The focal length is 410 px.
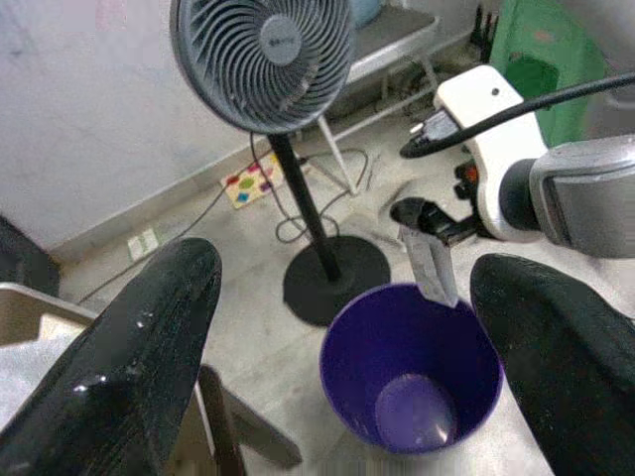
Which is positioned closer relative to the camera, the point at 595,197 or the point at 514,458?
the point at 595,197

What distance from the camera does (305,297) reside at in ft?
3.410

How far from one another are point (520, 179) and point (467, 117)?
50mm

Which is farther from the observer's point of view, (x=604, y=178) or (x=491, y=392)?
(x=491, y=392)

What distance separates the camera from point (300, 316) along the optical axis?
1012 millimetres

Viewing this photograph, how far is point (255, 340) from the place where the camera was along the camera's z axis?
1008 mm

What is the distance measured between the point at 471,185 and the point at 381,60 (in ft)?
2.978

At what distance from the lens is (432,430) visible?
0.791 m

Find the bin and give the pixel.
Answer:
(397, 338)

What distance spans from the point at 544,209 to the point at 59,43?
4.091ft

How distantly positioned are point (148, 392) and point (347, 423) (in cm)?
56.1

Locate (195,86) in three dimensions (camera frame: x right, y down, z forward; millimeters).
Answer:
(-165, -201, 528)

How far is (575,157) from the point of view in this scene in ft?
0.668

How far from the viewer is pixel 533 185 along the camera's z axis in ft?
0.726

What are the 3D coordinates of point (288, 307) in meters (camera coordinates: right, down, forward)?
(-0.085, 0.179, 1.044)

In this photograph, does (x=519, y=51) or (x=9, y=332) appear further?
(x=519, y=51)

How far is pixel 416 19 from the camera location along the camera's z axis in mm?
1123

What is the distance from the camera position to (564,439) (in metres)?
0.070
